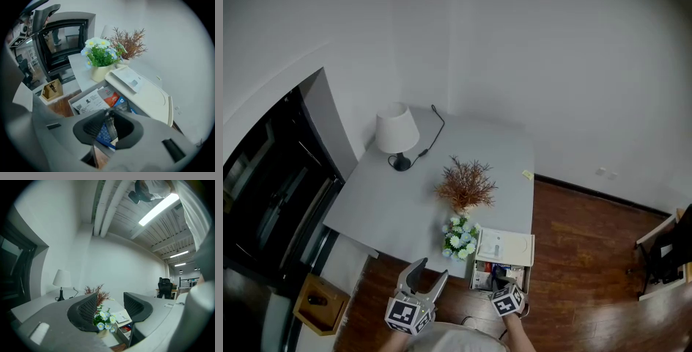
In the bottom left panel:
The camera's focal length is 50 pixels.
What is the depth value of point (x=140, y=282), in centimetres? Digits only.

173.0

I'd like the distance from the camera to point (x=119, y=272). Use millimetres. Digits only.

1506

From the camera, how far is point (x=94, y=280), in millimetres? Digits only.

1264

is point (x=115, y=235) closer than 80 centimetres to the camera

No

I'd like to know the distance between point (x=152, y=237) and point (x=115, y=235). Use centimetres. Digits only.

170.7

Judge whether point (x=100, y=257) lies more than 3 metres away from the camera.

No

